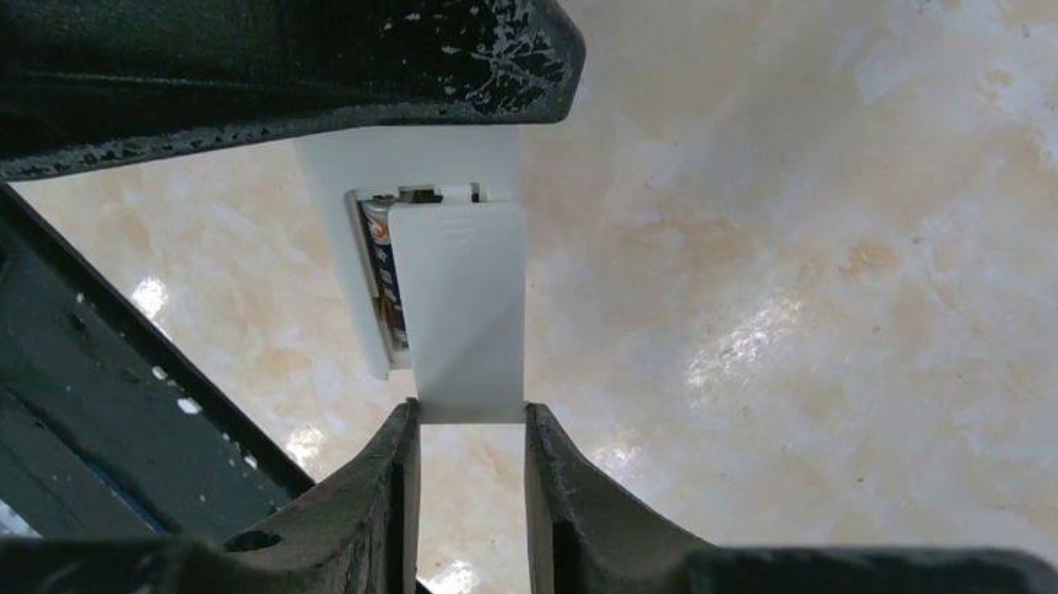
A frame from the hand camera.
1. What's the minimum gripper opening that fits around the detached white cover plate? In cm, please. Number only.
2.4
